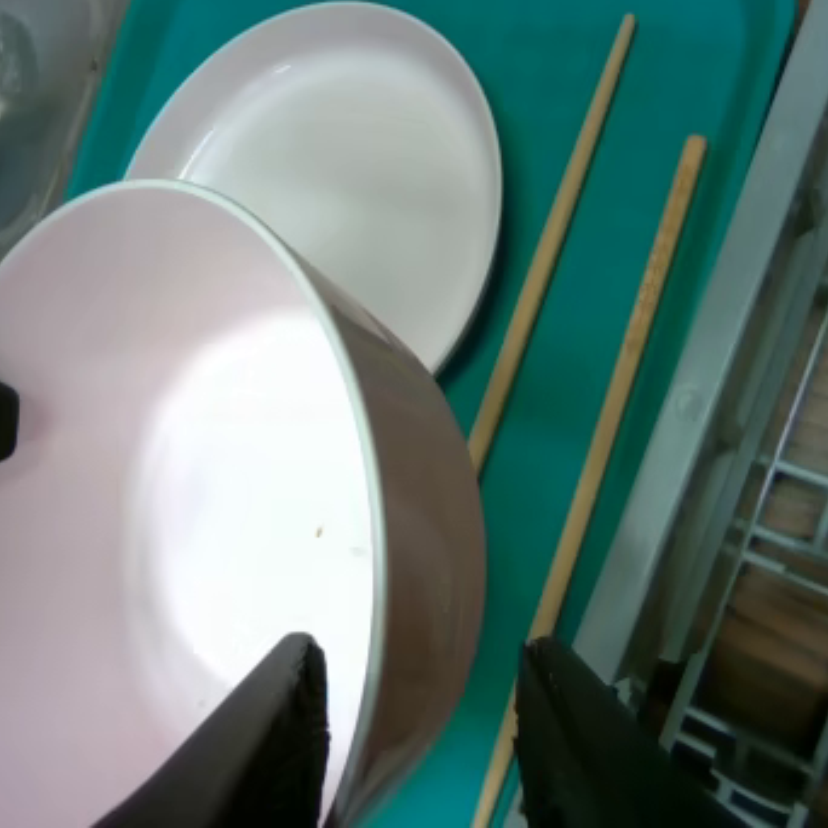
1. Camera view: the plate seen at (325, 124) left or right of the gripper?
left
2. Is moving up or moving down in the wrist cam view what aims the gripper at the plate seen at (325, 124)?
up
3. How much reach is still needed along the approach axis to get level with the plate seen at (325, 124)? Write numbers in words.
ten inches
